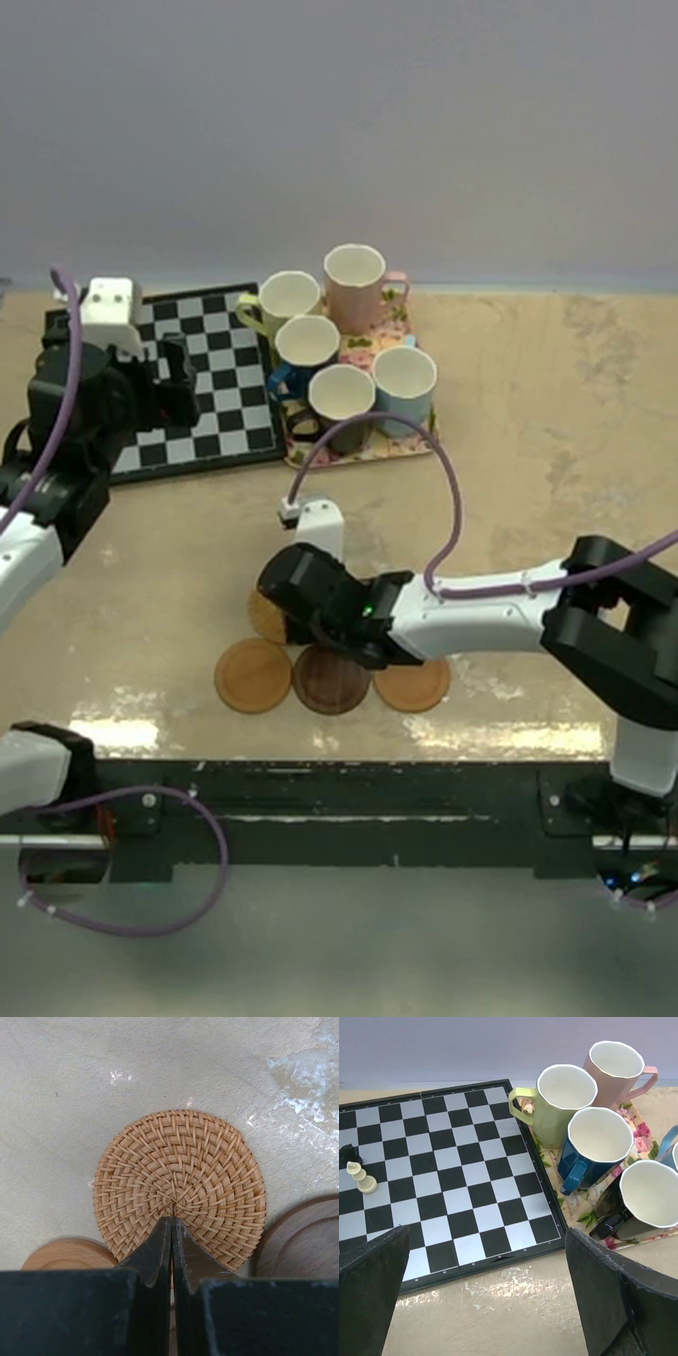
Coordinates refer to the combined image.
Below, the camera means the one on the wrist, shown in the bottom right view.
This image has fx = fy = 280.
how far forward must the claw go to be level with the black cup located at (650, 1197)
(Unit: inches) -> 5.1
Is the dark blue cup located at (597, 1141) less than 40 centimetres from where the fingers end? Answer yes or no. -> yes
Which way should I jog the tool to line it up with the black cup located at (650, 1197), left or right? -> right
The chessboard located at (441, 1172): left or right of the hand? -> left
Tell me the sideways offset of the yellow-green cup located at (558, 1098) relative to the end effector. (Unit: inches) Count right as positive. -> 3.6
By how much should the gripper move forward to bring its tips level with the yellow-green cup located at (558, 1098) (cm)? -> 28.4
